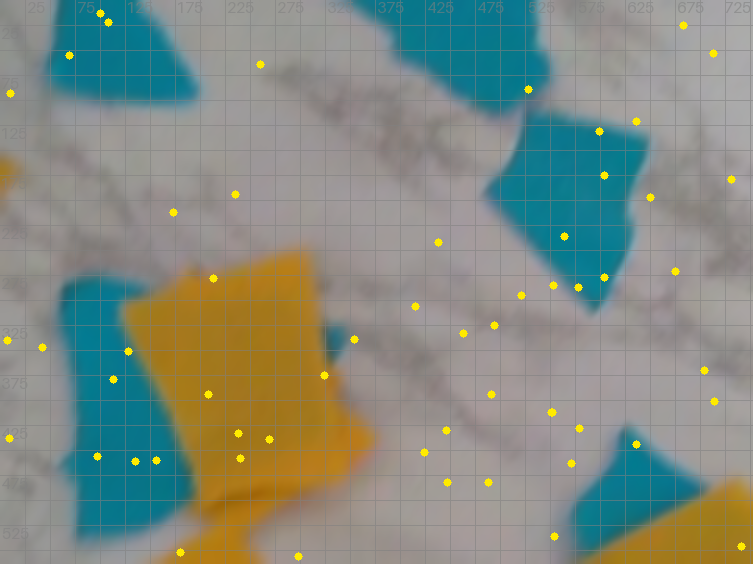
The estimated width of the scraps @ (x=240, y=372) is 4.4 cm.
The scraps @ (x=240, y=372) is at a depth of 31.1 cm.
